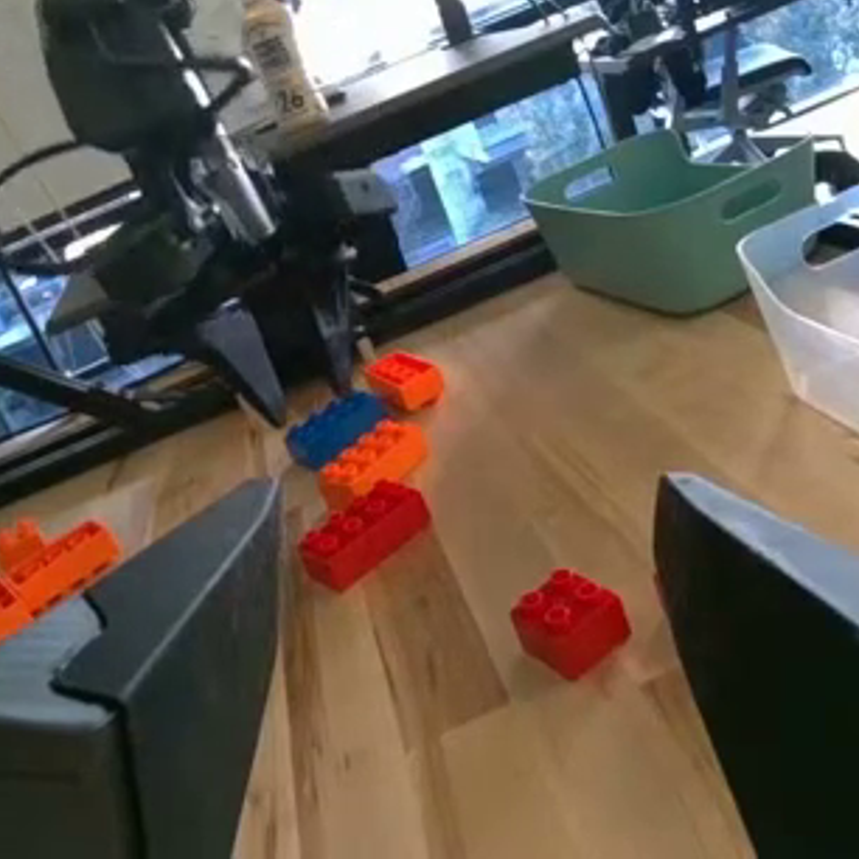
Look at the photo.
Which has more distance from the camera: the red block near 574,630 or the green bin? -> The green bin
